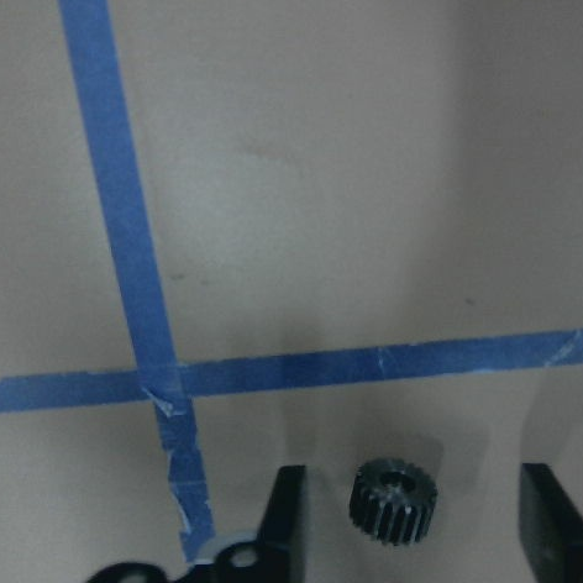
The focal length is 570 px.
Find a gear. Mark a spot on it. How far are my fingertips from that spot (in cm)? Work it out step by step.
Where the fingertips would meet: at (412, 494), depth ≈ 16.0 cm
Gear: at (393, 497), depth ≈ 14.7 cm
Forward = object depth - fingertip depth = 14.7 - 16.0 = -1.3 cm
Right of the fingertips ≈ -0.6 cm
Down from the fingertips ≈ -0.4 cm
Straight-line distance = sqrt(forward^2 + right^2 + down^2) = sqrt((-1.3)^2 + (-0.6)^2 + (-0.4)^2) = 1.5 cm
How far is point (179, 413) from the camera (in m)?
0.152
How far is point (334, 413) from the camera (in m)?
0.154
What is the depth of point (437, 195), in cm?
13.8
